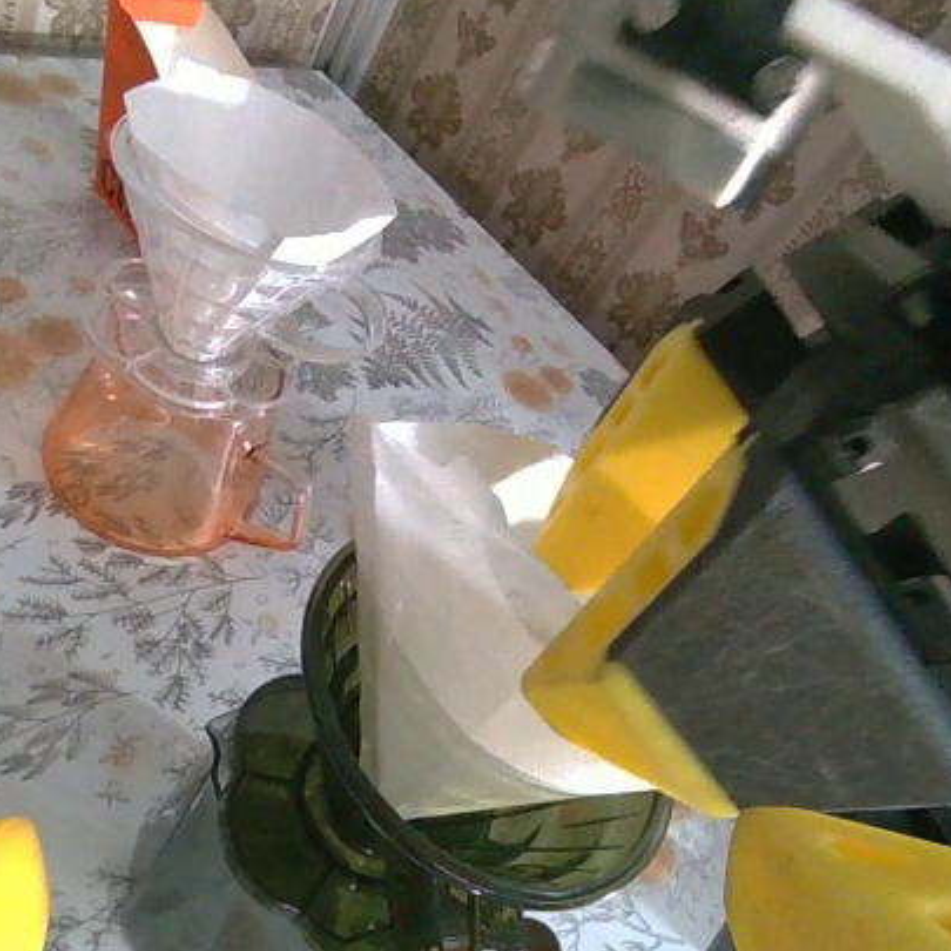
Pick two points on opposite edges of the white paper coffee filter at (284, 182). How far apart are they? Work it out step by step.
Physical span ≈ 10.0 cm
Edges: (128, 96), (376, 234)
Span in pixels = sqrt((376 - 128)^2 + (234 - 96)^2) = 284 px
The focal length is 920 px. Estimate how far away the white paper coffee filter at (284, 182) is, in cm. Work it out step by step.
Distance = focal length * physical span / span in pixels = 920 * 10.0 / 284 = 32.4 cm
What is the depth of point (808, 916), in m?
0.08
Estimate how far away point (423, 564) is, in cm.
18.7
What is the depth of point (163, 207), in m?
0.31
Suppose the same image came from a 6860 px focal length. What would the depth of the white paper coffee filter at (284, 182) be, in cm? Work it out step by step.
Distance = focal length * physical span / span in pixels = 6860 * 10.0 / 284 = 241.5 cm
